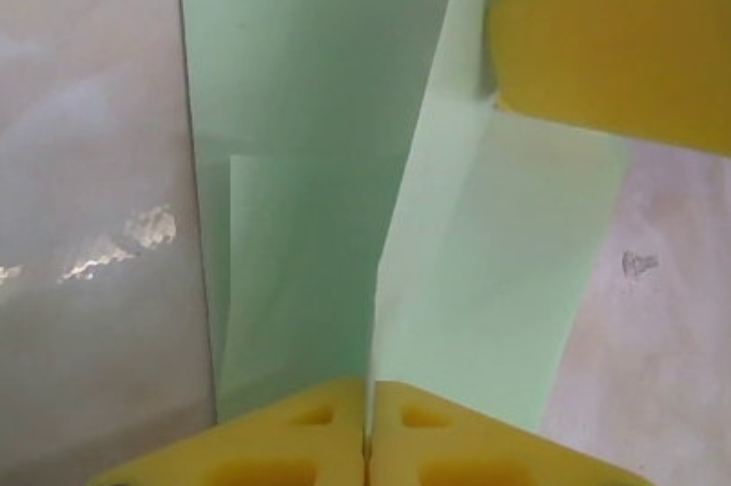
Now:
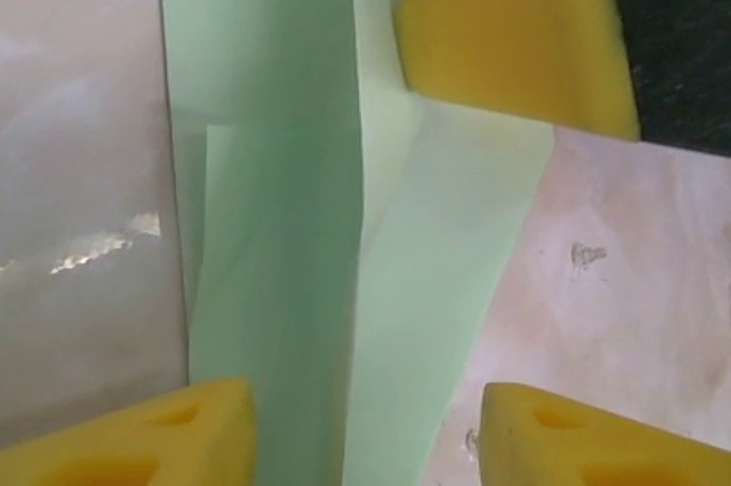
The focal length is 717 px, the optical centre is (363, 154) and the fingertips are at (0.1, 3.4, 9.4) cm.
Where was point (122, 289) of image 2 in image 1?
[140, 319]
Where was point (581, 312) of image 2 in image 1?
[634, 326]
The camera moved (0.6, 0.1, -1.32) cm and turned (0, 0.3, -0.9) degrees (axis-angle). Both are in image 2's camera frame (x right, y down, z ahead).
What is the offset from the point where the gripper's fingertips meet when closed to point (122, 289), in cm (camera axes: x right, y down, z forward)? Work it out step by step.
In image 1: (140, 319)
Lens distortion: small
With the camera's turn undone = (140, 319) rotated by (0, -0.3, 0.9) degrees = (133, 316)
Disparity in y = 316 - 289 = 27 px
Pixels from centre = 316 - 154 = 162 px
Depth = (focal length × move down - pixels from centre × move ahead) / disparity = (717 × 0.1 - 162 × (-1.32)) / 27 = (71.7 - (-213.84)) / 27 = 285.54 / 27 = 10.6 cm
Right of the camera = (x - centre x) × depth / focal length = (122 - 363) × 10.6 / 717 = -3.6 cm
Down from the camera = (y - centre y) × depth / focal length = (289 - 154) × 10.6 / 717 = 2.0 cm
Offset = (right, down, depth) - fingertips = (-3.6, 2.0, 10.6) - (0.1, 3.4, 9.4) = (-3.7, -1.4, 1.2) cm
Between the fingers? no
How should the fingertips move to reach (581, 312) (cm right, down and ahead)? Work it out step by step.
In image 1: (634, 326)
Lens distortion: small
With the camera's turn undone = (634, 326) rotated by (0, -0.3, 0.9) degrees = (627, 330)
Disparity in x = 627 - 581 = 46 px
Pixels from centre = 627 - 363 = 264 px
Depth = (focal length × move right - pixels from centre × move ahead) / disparity = (717 × 0.6 - 264 × (-1.32)) / 46 = (430.2 - (-348.48)) / 46 = 778.68 / 46 = 16.9 cm
Right of the camera = (x - centre x) × depth / focal length = (581 - 363) × 16.9 / 717 = 5.1 cm
Down from the camera = (y - centre y) × depth / focal length = (312 - 154) × 16.9 / 717 = 3.7 cm
Offset = (right, down, depth) - fingertips = (5.1, 3.7, 16.9) - (0.1, 3.4, 9.4) = (5.0, 0.3, 7.5) cm
Between the fingers? no
